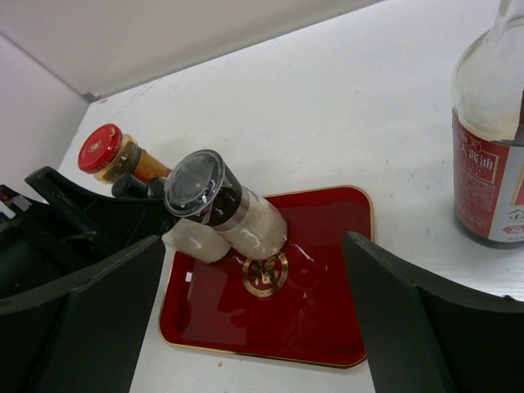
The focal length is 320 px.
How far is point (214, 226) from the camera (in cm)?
28.2
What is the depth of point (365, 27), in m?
0.444
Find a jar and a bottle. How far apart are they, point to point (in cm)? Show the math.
Jar: at (110, 155), depth ≈ 35.8 cm
Bottle: at (488, 78), depth ≈ 13.7 cm
Gap across the image ≈ 26.8 cm
Depth gap = 35.8 - 13.7 = 22.1 cm
Straight-line distance = √(gap across the image² + depth gap²) = √(26.8² + 22.1²) = 34.7 cm
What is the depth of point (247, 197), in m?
0.295
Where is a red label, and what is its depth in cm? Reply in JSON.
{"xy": [479, 161], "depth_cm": 16.8}
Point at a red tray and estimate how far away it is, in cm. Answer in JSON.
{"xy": [284, 306], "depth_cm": 32.0}
